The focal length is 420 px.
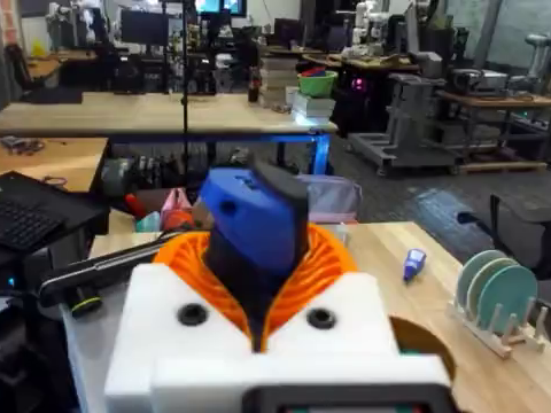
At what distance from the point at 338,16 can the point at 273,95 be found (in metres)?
2.960

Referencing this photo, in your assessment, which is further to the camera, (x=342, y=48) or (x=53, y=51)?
(x=342, y=48)

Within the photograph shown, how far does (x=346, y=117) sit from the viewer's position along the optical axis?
463.0 centimetres

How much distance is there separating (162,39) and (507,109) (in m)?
3.217

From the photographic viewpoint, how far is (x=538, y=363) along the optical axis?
677mm

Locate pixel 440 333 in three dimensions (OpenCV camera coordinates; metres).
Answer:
(0.271, 0.210, 0.718)

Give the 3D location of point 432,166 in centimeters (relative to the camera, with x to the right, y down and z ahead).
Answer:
(150.3, -38.4, 416.0)

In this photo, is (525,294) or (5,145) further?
(5,145)

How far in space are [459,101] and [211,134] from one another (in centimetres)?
259.5

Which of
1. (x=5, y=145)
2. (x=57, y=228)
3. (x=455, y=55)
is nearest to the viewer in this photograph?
(x=57, y=228)

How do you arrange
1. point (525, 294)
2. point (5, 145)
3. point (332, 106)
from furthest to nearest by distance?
1. point (332, 106)
2. point (5, 145)
3. point (525, 294)

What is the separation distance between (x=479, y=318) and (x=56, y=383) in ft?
2.077

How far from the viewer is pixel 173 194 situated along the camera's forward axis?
106.9cm

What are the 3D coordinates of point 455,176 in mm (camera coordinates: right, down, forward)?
(1651, -283, 3999)

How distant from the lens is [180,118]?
82.55 inches

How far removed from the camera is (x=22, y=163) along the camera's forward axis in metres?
1.347

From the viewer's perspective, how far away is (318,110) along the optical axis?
2.370 metres

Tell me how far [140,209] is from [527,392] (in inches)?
33.72

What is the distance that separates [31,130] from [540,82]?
4.414 m

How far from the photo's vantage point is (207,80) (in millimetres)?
2599

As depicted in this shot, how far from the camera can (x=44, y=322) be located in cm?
28.7

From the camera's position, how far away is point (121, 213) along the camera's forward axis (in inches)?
41.38
